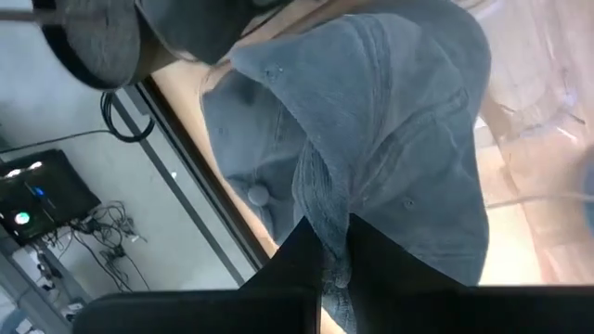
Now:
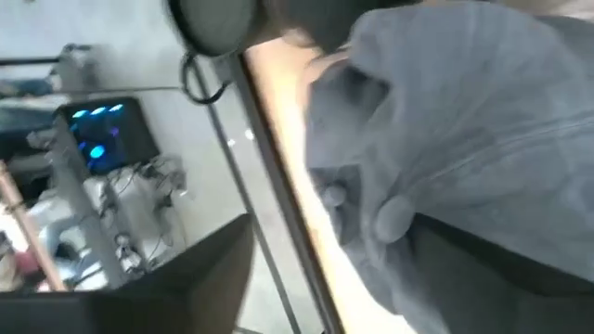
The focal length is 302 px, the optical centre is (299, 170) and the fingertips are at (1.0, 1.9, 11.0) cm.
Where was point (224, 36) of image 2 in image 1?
[120, 66]
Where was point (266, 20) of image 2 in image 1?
[158, 44]
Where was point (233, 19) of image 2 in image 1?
[125, 48]
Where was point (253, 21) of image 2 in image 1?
[144, 47]
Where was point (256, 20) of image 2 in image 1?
[144, 45]
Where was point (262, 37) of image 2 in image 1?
[159, 62]
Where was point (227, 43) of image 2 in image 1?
[125, 72]
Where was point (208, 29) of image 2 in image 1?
[103, 63]
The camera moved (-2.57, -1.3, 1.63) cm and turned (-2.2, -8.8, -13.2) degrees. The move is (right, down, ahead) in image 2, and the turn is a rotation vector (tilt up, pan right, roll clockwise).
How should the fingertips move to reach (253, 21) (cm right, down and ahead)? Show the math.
Match in image 1: (144, 47)
Lens distortion: small, but there's too little parallax to triangulate reliably
Depth by eye ≈ 24.3 cm
Right of the camera = (x − centre x) × depth ÷ focal length = (253 − 299) × 24.3 ÷ 302 = -3.7 cm
Down from the camera = (y − centre y) × depth ÷ focal length = (21 − 170) × 24.3 ÷ 302 = -12.0 cm
Offset = (right, down, depth) − fingertips = (-3.7, -12.0, 24.3) − (1.0, 1.9, 11.0) = (-4.7, -13.9, 13.3) cm
Between the fingers? no
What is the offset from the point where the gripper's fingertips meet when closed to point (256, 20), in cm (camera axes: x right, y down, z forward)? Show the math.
Match in image 1: (144, 45)
Lens distortion: small
Corrected for the turn = (144, 45) rotated by (2.2, 8.8, 13.2) degrees = (228, 13)
Shift in x = 228 − 256 = -28 px
Pixels from centre = 228 − 299 = -71 px
Depth = (focal length × move right − pixels from centre × move ahead) ÷ shift = (302 × (-2.57) − (-71) × 1.63) ÷ (-28) = (-776.14 − (-115.73)) ÷ (-28) = -660.41 ÷ (-28) = 23.6 cm
Right of the camera = (x − centre x) × depth ÷ focal length = (256 − 299) × 23.6 ÷ 302 = -3.4 cm
Down from the camera = (y − centre y) × depth ÷ focal length = (20 − 170) × 23.6 ÷ 302 = -11.7 cm
Offset = (right, down, depth) − fingertips = (-3.4, -11.7, 23.6) − (1.0, 1.9, 11.0) = (-4.4, -13.6, 12.6) cm
Between the fingers? no
